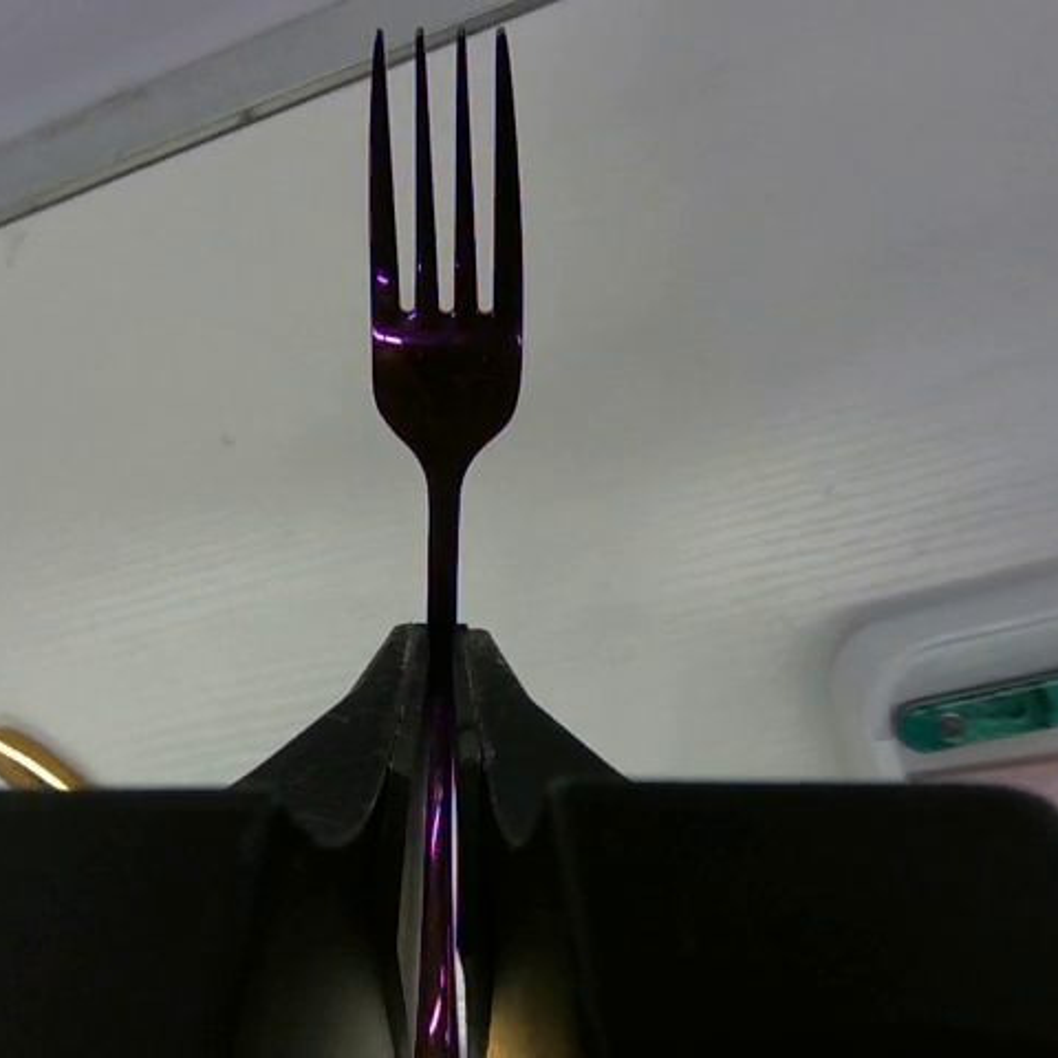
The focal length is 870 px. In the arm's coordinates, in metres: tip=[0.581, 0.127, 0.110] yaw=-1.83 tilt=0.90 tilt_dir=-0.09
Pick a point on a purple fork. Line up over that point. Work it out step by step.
Purple fork: at (444, 375)
Going straight down, the gripper lands at: (440, 647)
Gap right in the picture ≈ 0.004 m
Gap up in the picture ≈ 0.044 m
Picture right, in the arm's axes = (cos(yaw), sin(yaw)) = (cos(-1.83), sin(-1.83)) = (-0.256, -0.967)
Picture up, in the arm's axes = (-sin(yaw), cos(yaw)) = (0.967, -0.256)
Move = gap right × picture right + gap up × picture up = 0.004 × (-0.256, -0.967) + 0.044 × (0.967, -0.256) = (0.042, -0.015) m
Goal = tip + move = (0.581, 0.127) + (0.042, -0.015) = (0.623, 0.112) m
Length of the move = √(0.042² + (-0.015)²) = 0.045 m
Lined up before moving (within 0.02 m)? 0.045 ≥ 0.02, so no
